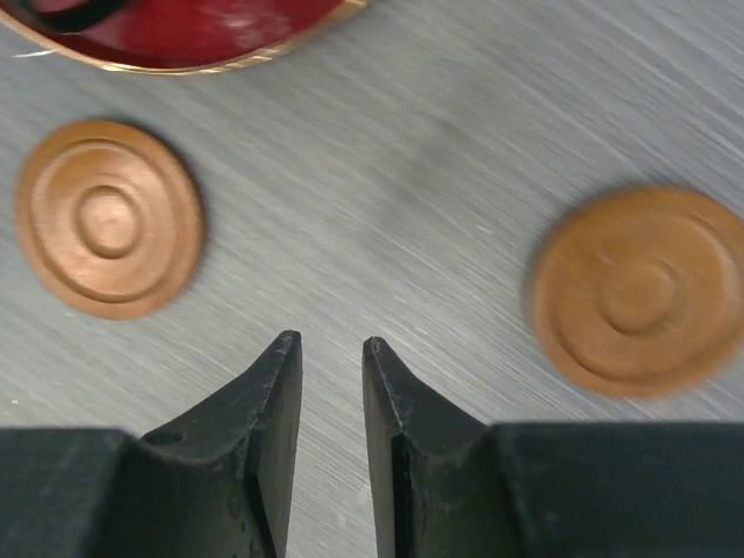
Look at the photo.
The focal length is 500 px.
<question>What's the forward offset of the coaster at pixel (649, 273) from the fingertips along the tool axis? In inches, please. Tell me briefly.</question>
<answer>3.2 in ahead.</answer>
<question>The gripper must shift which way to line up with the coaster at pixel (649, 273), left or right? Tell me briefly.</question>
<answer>right</answer>
